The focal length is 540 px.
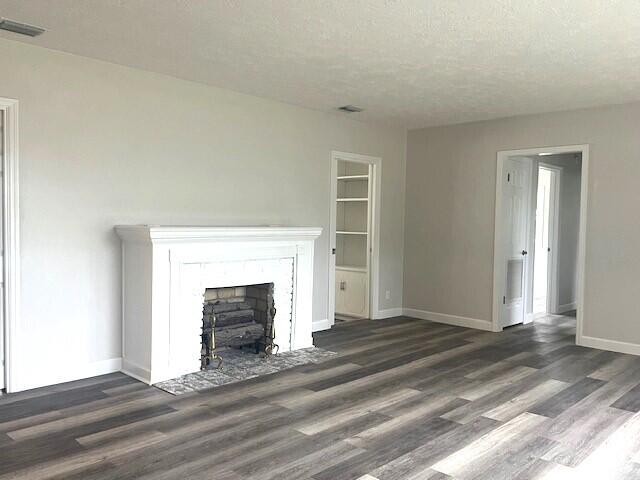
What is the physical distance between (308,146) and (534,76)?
2392 millimetres

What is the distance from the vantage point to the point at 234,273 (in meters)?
4.49

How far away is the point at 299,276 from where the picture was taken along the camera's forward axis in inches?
199

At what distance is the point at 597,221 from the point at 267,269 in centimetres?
335

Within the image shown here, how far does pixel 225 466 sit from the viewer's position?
2.71 metres

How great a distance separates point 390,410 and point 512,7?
2.55 meters

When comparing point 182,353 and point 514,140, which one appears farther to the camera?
point 514,140

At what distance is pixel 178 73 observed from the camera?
175 inches

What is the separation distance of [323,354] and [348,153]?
245 cm

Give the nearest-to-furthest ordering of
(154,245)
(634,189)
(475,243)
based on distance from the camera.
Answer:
(154,245) < (634,189) < (475,243)

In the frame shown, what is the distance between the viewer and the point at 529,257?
22.4 feet

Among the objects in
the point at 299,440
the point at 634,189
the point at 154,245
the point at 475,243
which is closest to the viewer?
the point at 299,440

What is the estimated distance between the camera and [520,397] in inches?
152

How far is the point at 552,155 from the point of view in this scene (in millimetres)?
7289

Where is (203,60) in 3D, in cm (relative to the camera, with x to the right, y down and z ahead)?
(-89, -137, 409)

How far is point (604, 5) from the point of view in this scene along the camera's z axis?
291 cm

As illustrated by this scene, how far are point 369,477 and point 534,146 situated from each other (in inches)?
174

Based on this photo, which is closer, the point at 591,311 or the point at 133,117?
the point at 133,117

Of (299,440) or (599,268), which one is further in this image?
(599,268)

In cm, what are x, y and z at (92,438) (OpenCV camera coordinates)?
(-128, 112, 302)

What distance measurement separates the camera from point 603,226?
537 cm

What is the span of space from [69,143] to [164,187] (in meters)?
0.84

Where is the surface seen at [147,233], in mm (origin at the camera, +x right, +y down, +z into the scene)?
(-1245, -47, 3879)
